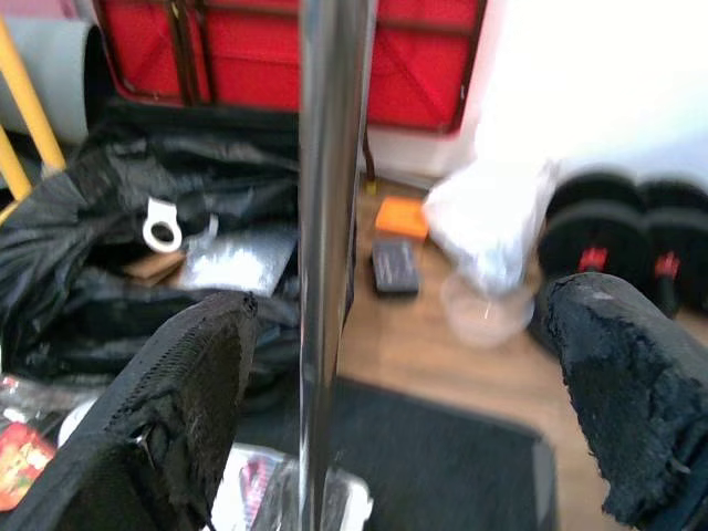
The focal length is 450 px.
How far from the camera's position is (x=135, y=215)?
755 millimetres

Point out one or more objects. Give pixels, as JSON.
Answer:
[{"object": "broom pole", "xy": [328, 221]}]

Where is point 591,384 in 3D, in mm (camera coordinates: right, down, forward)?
(44, 23, 83)

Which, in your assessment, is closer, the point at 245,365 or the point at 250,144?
the point at 245,365

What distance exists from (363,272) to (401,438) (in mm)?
371

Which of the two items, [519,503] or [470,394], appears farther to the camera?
[470,394]

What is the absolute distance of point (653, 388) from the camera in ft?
0.218

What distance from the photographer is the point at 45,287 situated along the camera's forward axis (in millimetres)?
607

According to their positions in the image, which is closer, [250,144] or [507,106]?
[250,144]

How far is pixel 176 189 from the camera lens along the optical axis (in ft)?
2.708

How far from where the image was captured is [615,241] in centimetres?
83.9

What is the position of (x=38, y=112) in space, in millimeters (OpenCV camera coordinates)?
(-647, -303, 926)

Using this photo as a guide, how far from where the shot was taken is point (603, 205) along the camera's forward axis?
83.3 cm

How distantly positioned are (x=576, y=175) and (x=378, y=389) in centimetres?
63.1

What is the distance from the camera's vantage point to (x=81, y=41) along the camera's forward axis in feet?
3.093

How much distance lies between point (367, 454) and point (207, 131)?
1.986ft

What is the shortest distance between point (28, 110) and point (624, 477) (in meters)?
1.149

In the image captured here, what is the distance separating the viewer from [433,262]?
0.980 metres
